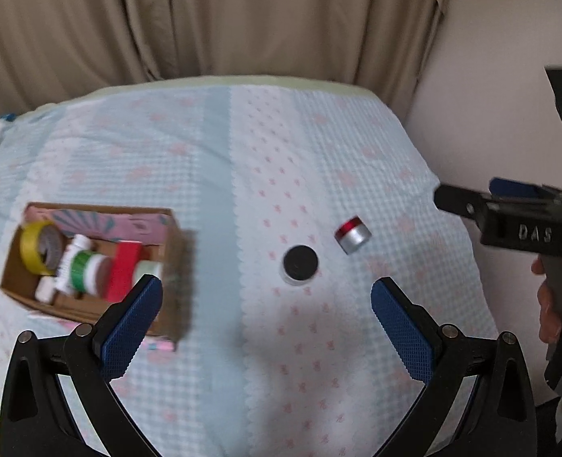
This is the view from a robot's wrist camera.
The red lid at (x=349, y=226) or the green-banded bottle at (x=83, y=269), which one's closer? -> the green-banded bottle
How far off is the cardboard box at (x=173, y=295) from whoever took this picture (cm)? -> 32 centimeters
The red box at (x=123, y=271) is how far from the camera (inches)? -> 12 inches
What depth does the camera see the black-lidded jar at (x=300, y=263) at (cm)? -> 36 centimeters
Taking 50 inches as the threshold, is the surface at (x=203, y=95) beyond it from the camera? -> no
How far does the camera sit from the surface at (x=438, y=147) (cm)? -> 66 centimeters
